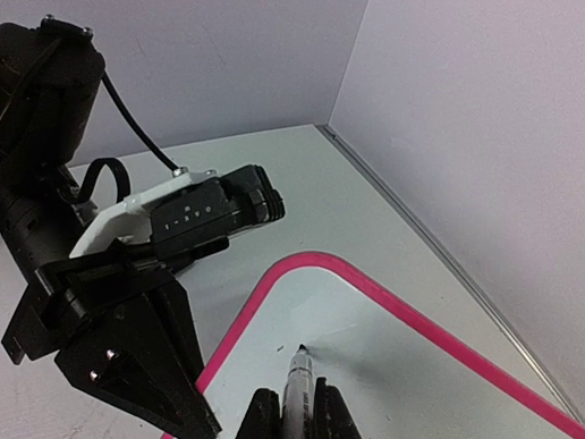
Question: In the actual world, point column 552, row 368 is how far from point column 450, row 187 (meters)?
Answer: Around 0.305 m.

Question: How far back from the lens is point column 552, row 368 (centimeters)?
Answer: 43.4 cm, roughly.

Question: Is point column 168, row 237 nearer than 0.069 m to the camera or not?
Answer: no

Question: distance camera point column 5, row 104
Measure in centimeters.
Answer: Point column 5, row 104 sits about 14.2 cm away.

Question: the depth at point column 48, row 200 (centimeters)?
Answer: Estimated at 18.1 cm.

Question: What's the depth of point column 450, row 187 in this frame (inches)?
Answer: About 21.3 in.

